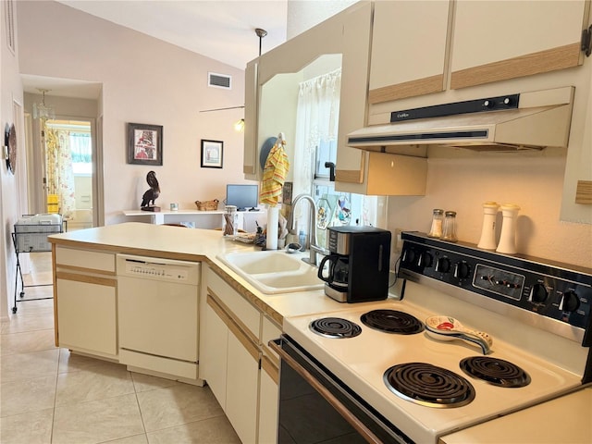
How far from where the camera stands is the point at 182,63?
570cm

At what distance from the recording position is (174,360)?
8.13ft

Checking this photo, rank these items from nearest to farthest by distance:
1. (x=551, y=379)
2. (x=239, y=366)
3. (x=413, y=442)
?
1. (x=413, y=442)
2. (x=551, y=379)
3. (x=239, y=366)

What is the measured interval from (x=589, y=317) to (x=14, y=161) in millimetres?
4877

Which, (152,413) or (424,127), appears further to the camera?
(152,413)

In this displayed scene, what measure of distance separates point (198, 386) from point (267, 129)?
1.73 m

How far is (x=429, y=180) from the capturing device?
1626mm

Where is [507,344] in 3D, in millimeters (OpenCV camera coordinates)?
(678, 393, 1251)

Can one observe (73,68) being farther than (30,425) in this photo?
Yes

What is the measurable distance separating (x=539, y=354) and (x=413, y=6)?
117 centimetres

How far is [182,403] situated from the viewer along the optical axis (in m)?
2.36

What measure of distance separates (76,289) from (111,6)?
3.73 metres

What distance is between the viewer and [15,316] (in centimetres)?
356

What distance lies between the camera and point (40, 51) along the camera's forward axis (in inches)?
190

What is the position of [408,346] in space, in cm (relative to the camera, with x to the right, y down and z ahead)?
(35, 39, 123)

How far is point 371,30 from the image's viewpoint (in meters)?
1.50

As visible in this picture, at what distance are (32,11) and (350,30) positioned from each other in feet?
16.4

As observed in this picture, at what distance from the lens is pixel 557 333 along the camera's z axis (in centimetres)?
109

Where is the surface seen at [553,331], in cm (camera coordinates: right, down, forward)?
(73, 31, 110)

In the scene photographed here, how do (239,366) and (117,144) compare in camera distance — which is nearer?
(239,366)

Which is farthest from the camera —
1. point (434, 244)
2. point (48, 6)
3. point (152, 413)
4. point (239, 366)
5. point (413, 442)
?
point (48, 6)

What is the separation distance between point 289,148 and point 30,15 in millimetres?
4173

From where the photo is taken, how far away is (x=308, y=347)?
124cm
